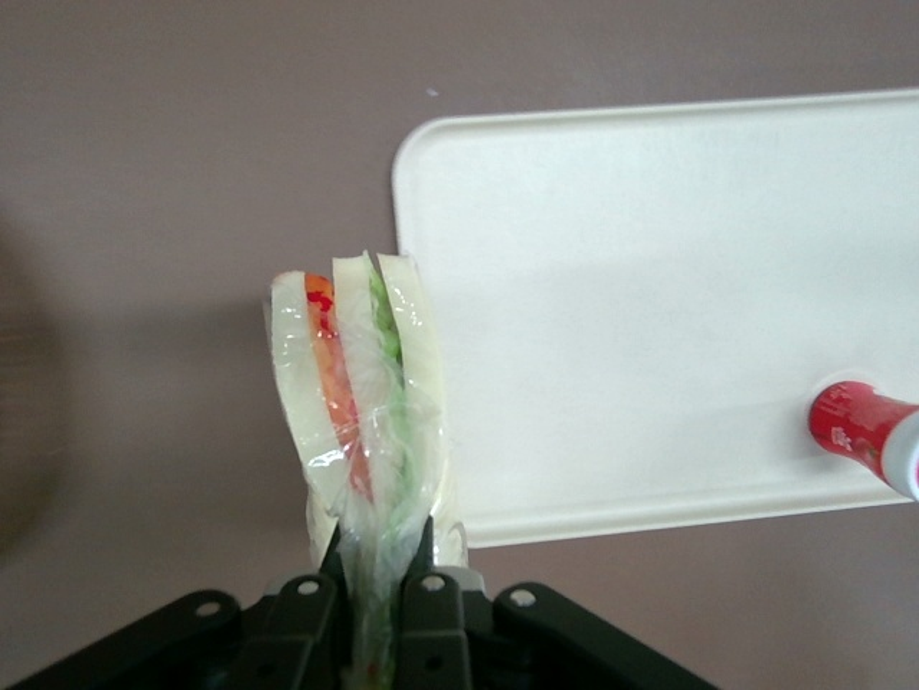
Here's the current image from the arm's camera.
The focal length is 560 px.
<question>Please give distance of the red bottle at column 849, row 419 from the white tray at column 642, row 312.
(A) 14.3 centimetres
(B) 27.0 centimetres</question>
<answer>A</answer>
